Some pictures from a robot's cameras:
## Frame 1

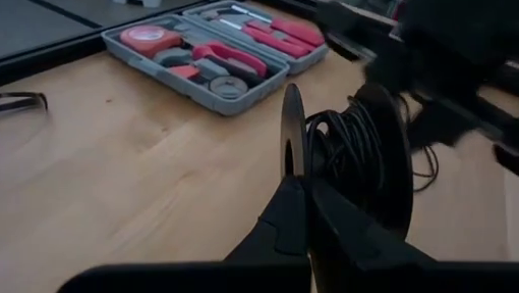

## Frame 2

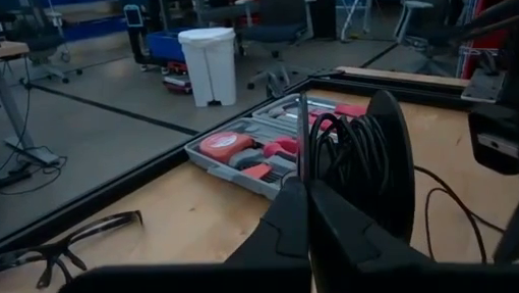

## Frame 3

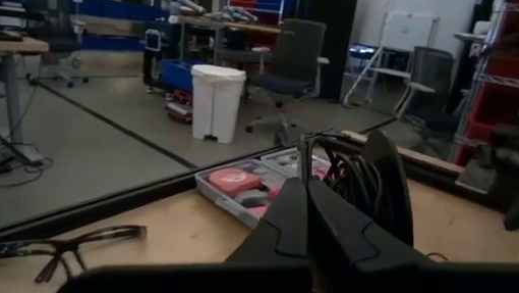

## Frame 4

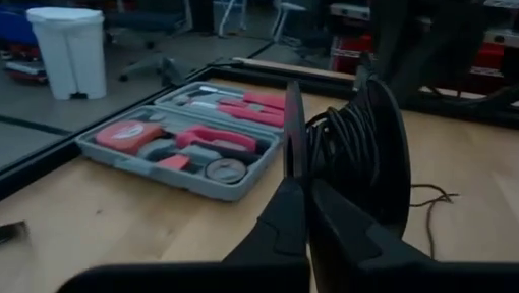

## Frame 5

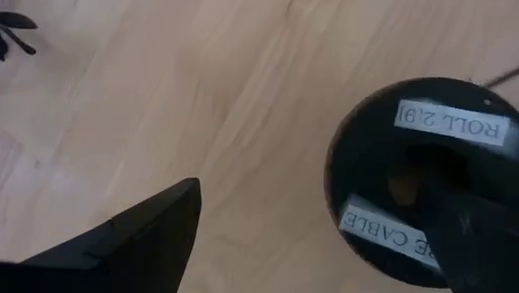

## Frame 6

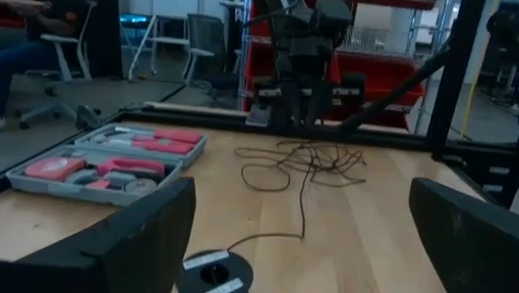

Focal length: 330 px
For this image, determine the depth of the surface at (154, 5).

In this image, the depth of the surface at (154, 5) is roughly 434.4 centimeters.

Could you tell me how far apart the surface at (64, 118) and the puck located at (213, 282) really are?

The distance from the surface at (64, 118) to the puck located at (213, 282) is 320.3 centimeters.

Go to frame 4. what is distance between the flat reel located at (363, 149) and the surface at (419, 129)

The real-world distance between the flat reel located at (363, 149) and the surface at (419, 129) is approximately 43.4 centimeters.

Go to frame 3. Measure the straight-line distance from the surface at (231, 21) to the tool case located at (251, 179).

The real-world distance between the surface at (231, 21) and the tool case located at (251, 179) is approximately 347.7 centimeters.

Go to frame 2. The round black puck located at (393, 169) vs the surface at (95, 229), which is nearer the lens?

Between the round black puck located at (393, 169) and the surface at (95, 229), the one that comes first in depth is the round black puck located at (393, 169).

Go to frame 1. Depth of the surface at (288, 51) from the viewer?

The camera is separated from the surface at (288, 51) by 43.5 centimeters.

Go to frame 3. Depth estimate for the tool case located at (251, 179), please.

The distance from the camera to the tool case located at (251, 179) is 46.0 centimeters.

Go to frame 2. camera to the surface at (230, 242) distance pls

Seen from the camera, the surface at (230, 242) lies at a depth of 31.3 centimeters.

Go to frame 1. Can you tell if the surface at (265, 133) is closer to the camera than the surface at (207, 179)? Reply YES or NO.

NO

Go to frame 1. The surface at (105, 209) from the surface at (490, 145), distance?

The distance from the surface at (105, 209) to the surface at (490, 145) is 40.9 centimeters.

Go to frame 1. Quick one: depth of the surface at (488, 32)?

Seen from the camera, the surface at (488, 32) lies at a depth of 14.3 centimeters.

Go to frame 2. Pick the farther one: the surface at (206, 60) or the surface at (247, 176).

In terms of distance to the camera, between the surface at (206, 60) and the surface at (247, 176) the larger belongs to the surface at (206, 60).

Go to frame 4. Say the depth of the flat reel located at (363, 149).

The range from the camera to the flat reel located at (363, 149) is 12.4 centimeters.

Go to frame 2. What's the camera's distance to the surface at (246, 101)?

The depth at the surface at (246, 101) is 280.1 centimeters.

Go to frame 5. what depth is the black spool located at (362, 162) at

By my estimate, the black spool located at (362, 162) is 12.5 centimeters from the camera.

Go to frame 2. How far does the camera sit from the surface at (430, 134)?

The surface at (430, 134) sits 45.9 centimeters from the camera.

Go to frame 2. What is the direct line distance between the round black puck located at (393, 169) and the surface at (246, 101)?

Taking depth into account, the round black puck located at (393, 169) and the surface at (246, 101) are 270.5 centimeters apart.

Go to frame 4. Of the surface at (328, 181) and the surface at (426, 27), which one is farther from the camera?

In terms of distance to the camera, between the surface at (426, 27) and the surface at (328, 181) the larger belongs to the surface at (426, 27).

